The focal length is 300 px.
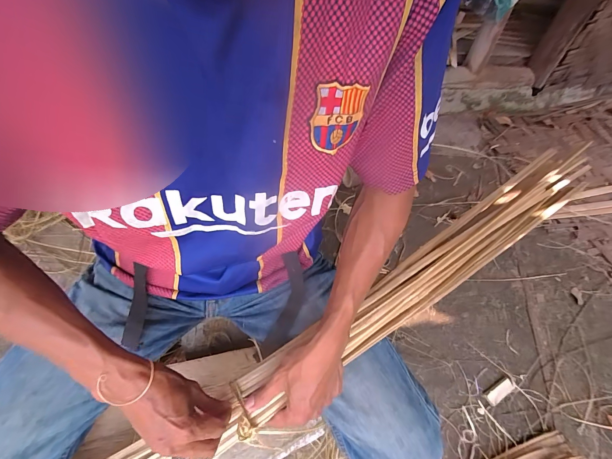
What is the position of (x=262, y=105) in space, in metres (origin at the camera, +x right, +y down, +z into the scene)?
(-0.030, -0.087, 0.214)

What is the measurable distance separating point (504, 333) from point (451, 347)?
154mm

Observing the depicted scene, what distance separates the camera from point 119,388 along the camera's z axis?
318 millimetres

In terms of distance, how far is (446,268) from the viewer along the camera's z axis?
0.46 metres

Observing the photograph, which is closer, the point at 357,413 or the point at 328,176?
the point at 328,176

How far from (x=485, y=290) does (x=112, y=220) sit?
87.1cm

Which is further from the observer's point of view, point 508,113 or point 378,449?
point 508,113

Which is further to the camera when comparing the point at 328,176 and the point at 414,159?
the point at 414,159

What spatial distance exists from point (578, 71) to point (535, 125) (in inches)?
9.98

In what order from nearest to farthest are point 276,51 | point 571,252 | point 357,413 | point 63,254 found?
point 276,51 < point 357,413 < point 63,254 < point 571,252

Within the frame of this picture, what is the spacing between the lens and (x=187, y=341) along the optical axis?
22.76 inches

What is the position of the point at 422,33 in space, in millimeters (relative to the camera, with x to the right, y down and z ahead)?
(86, -145, 225)

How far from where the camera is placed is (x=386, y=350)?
45.4 centimetres

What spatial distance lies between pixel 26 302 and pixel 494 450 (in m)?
0.81

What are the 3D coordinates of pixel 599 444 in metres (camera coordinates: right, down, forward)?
(0.617, 0.451, 0.638)

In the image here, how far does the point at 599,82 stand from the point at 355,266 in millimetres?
1443

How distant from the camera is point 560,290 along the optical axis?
33.24 inches

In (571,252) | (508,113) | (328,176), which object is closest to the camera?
(328,176)

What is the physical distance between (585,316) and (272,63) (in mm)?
1025

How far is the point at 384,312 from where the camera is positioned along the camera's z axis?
449 mm

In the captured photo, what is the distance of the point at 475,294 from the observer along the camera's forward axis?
809mm

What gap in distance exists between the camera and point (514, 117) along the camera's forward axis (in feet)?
3.94

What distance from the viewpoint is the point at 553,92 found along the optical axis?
119.9 cm
